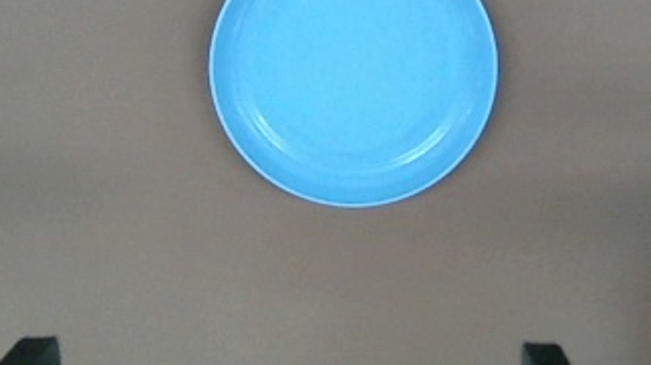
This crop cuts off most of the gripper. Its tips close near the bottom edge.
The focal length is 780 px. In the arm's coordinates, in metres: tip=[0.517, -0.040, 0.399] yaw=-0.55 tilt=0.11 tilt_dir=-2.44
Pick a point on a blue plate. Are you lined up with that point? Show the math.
Blue plate: pixel (351, 49)
Spot straight below the gripper: (347, 40)
Offset right in the image ≈ 0.003 m
Offset up in the image ≈ -0.006 m
Image right, in the arm's axes = (cos(yaw), sin(yaw)) = (cos(-0.55), sin(-0.55)) = (0.853, -0.523)
Image up, in the arm's axes = (-sin(yaw), cos(yaw)) = (0.523, 0.853)
Move = offset right × image right + offset up × image up = 0.003 × (0.853, -0.523) + (-0.006) × (0.523, 0.853) = (-0.001, -0.007) m
Goal = tip + move = (0.517, -0.040) + (-0.001, -0.007) = (0.516, -0.047) m
Distance to move = √((-0.001)² + (-0.007)²) = 0.007 m
Lined up (within 0.02 m)? 0.007 < 0.02, so yes
